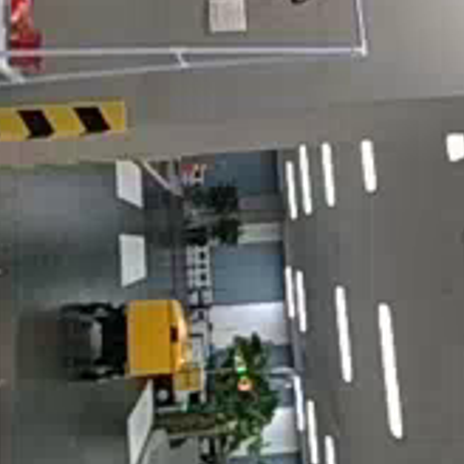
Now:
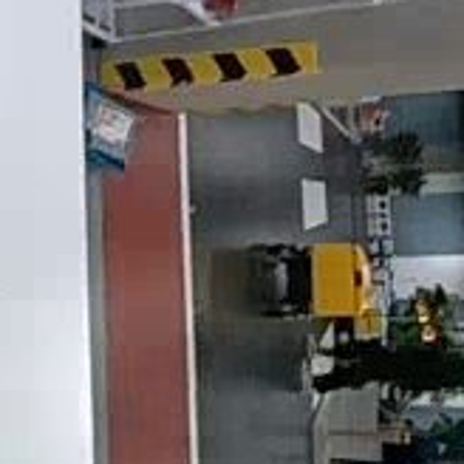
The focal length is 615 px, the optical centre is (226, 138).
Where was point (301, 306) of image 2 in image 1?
[116, 367]
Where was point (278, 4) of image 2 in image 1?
[88, 63]
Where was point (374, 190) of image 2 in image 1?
[194, 241]
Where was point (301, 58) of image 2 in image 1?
[110, 116]
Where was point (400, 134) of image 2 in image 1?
[219, 185]
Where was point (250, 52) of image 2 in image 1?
[57, 109]
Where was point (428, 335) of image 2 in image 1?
[244, 385]
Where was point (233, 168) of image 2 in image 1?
[44, 225]
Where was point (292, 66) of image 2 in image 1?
[101, 124]
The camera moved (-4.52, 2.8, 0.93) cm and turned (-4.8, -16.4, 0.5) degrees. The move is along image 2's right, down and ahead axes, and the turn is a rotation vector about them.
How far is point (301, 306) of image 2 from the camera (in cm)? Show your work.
Match in image 1: (116, 367)
Lens distortion: small
Without the rotation = (116, 367) rotated by (4.8, 16.4, -0.5) degrees = (296, 308)
Shift in x = 296 - 301 = -5 px, too small to triangulate
Depth ≈ 477.0 cm
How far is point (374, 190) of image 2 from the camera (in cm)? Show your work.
Match in image 1: (194, 241)
Lens distortion: small
Without the rotation = (194, 241) rotated by (4.8, 16.4, -0.5) degrees = (373, 190)
Shift in x = 373 - 374 = -1 px, too small to triangulate
Depth ≈ 1478.7 cm
